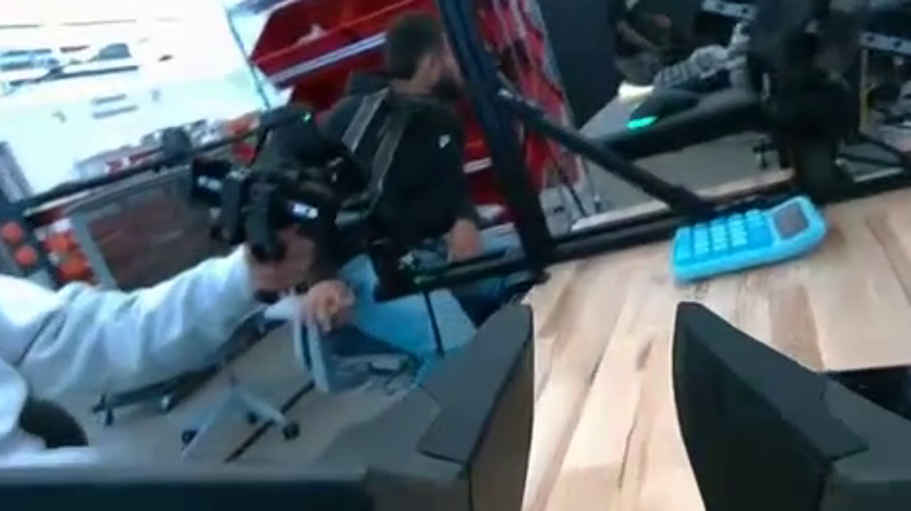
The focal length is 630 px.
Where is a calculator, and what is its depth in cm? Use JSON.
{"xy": [737, 243], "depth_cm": 65.0}
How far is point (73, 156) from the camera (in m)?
3.60
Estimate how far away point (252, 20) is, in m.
4.10
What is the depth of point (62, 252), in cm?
250.9
